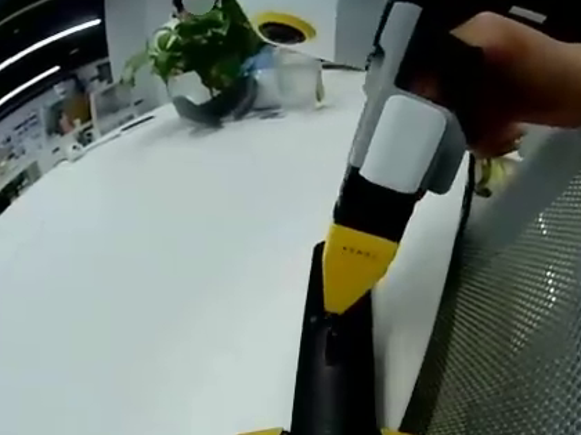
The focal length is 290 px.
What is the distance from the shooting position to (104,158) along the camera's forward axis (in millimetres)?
595

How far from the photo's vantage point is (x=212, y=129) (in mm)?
553

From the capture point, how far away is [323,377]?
0.366 ft

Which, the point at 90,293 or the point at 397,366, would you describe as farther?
the point at 90,293

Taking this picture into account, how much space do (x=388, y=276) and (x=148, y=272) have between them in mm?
183

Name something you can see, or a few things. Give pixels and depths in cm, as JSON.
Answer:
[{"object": "white table", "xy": [126, 301], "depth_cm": 19.3}, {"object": "remote control", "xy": [332, 392], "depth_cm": 10.4}, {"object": "leafy potted plant", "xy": [205, 61], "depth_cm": 55.0}]

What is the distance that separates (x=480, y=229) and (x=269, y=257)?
0.156 metres

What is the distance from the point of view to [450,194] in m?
0.263

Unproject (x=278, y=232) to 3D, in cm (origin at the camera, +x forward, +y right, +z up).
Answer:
(23.3, -0.9, -1.2)

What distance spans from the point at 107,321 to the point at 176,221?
0.119m

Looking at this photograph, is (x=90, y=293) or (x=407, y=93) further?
(x=90, y=293)

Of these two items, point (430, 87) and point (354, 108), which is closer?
point (430, 87)

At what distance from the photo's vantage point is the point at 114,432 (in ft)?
0.356

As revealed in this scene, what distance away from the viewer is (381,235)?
0.102 m

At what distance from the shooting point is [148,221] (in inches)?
11.19

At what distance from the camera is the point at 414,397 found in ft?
0.381

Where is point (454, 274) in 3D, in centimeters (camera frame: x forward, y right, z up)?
(18.3, 11.7, -3.7)

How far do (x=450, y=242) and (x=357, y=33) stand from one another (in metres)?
0.166
